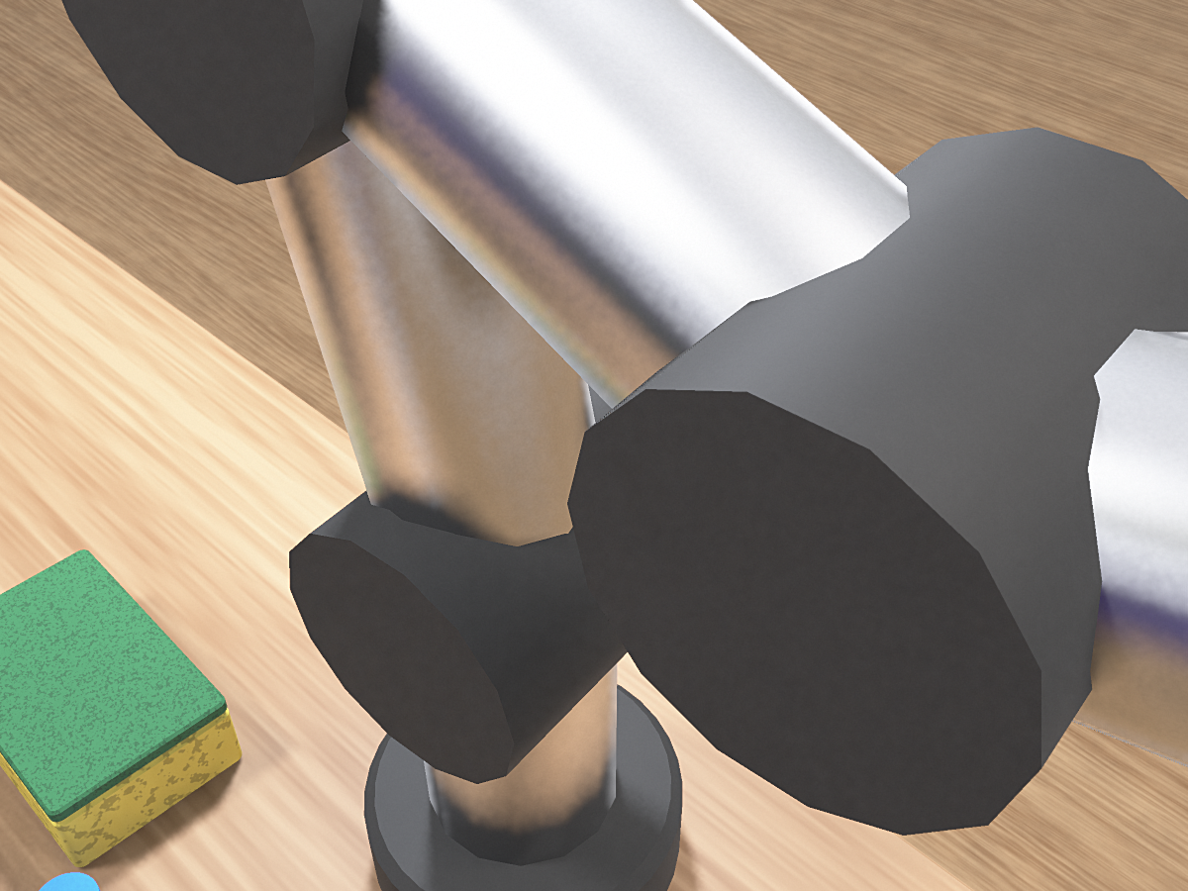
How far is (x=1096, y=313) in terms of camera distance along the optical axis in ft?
0.62

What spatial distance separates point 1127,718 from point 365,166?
172 mm

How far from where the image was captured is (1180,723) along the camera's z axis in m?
0.18

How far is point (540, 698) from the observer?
1.066 ft

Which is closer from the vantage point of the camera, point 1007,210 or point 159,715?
point 1007,210

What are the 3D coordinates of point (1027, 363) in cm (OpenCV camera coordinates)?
(5.9, -1.1, 18.0)

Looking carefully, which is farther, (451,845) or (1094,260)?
(451,845)

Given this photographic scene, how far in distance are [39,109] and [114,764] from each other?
2631 millimetres

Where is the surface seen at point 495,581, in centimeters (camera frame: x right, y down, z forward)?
(-2.4, 3.3, 31.7)

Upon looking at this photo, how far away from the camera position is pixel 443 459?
0.31 metres

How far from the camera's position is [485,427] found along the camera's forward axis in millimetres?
303

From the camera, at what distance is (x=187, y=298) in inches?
88.60

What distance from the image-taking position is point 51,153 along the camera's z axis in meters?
2.61

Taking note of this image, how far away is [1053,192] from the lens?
8.10 inches

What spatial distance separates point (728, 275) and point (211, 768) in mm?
346

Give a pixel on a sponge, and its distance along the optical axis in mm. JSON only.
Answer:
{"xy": [101, 709], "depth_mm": 458}

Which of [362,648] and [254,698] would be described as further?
[254,698]

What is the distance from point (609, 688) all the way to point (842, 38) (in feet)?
9.25
